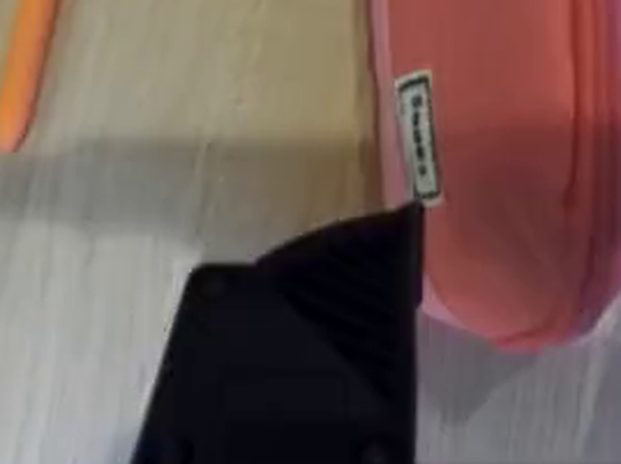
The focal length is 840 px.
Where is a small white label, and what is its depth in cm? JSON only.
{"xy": [414, 86], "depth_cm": 23.4}
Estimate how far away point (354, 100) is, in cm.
27.2
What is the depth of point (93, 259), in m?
0.254
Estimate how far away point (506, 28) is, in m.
0.200
